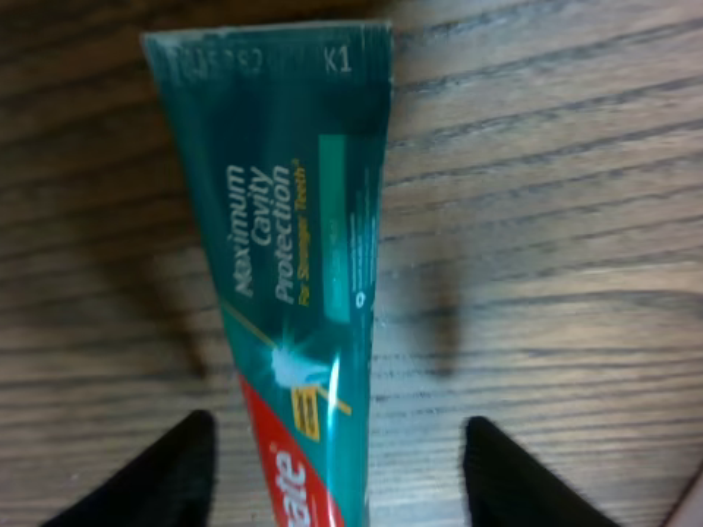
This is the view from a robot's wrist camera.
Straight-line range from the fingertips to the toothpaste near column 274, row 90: 0.066 m.
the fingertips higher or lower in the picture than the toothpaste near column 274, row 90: Lower.
